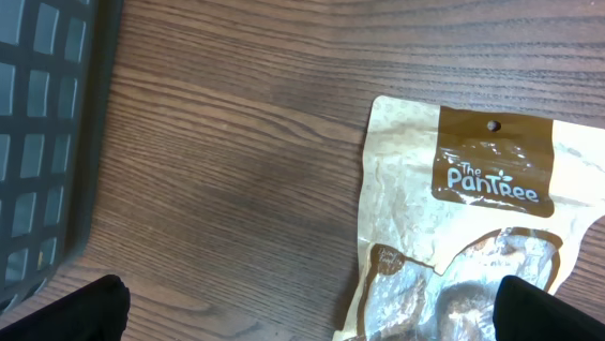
Determine whether point [3, 305] is positioned farther from the camera than point [8, 76]. (Y/N) Y
From the camera's point of view, which is nearer: point [588, 242] or point [30, 331]? Tell me briefly. That's point [30, 331].
What is the distance between the camera and point [530, 10]? Measure in cm. A rough figure will do. Tell me briefly. That's 22 centimetres.
Please determine how far apart point [3, 305] and point [8, 76] are. Measure in cm. A rough figure will do. Tell me briefly. Best guess: 14 centimetres.
Please report the distance between the lens and point [598, 27]. Measure in cm. A rough figure will do. Tell me briefly. Somewhere near 21 centimetres.
distance from camera to point [109, 49]? Measure in cm. A rough figure will do. Tell me briefly. 26 centimetres from the camera.
